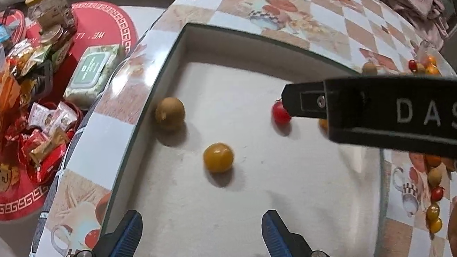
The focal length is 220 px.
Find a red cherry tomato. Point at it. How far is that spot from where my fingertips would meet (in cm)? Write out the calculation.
Where the fingertips would meet: pixel (201, 213), depth ≈ 13.1 cm
Red cherry tomato: pixel (279, 114), depth ≈ 17.1 cm
Ahead = object depth − fingertip depth = 17.1 − 13.1 = 4.0 cm
Right of the fingertips ≈ 6.6 cm
Down from the fingertips ≈ -7.1 cm
Straight-line distance = √(ahead² + right² + down²) = √(4.0² + 6.6² + (-7.1)²) = 10.5 cm
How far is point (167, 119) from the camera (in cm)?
16.4
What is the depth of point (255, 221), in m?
0.157
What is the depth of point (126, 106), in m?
0.194
